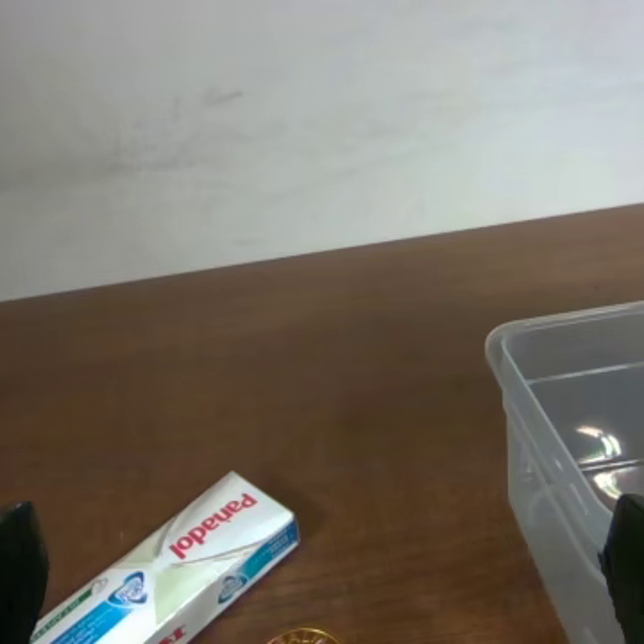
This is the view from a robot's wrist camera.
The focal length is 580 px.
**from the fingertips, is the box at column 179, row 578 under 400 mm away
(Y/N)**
Y

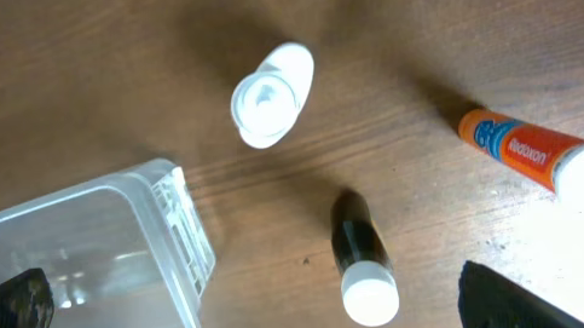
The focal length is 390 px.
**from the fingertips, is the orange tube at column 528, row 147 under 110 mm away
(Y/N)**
N

